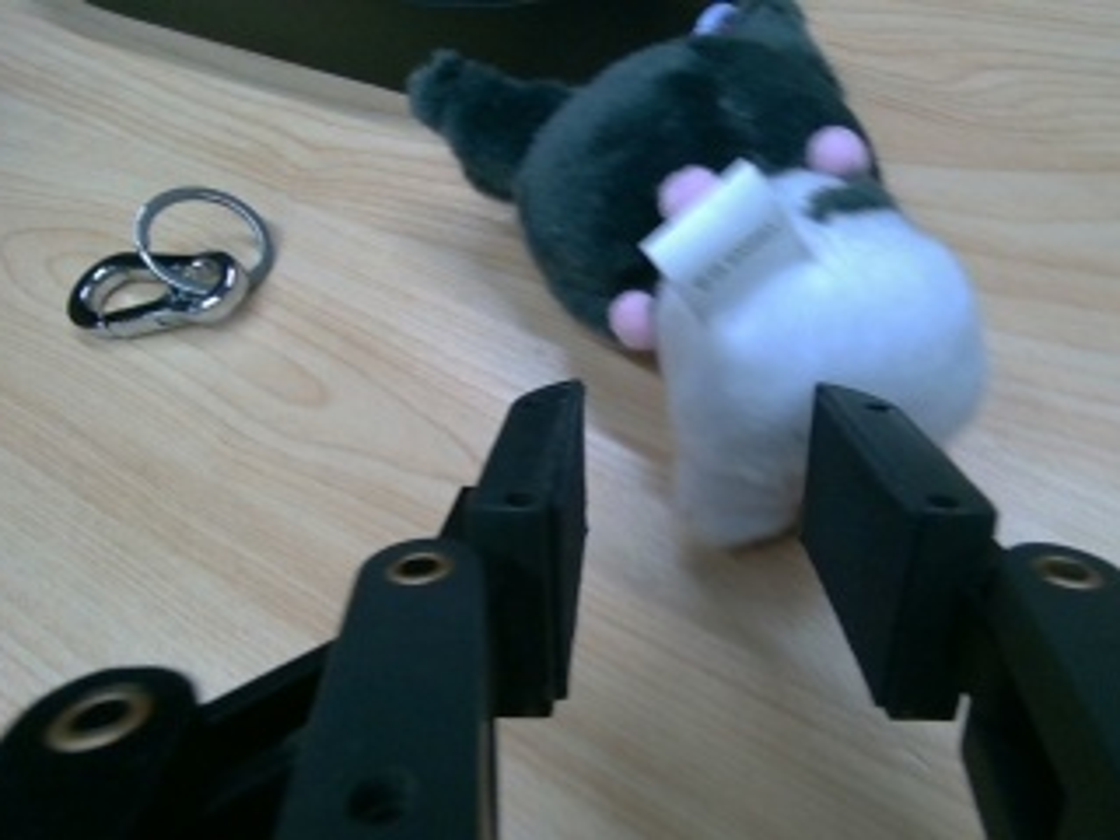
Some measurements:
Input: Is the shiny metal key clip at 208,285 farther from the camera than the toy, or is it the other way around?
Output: That's the shiny metal key clip.
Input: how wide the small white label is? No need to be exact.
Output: 2 cm, roughly.
